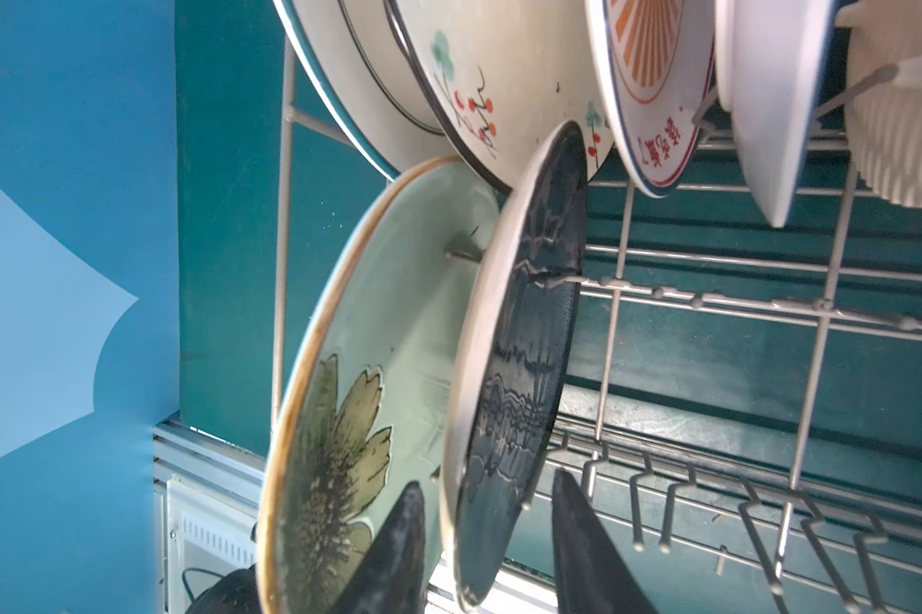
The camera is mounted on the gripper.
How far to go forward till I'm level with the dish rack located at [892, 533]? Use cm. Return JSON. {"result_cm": 6.9}
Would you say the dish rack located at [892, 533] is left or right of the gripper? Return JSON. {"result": "right"}
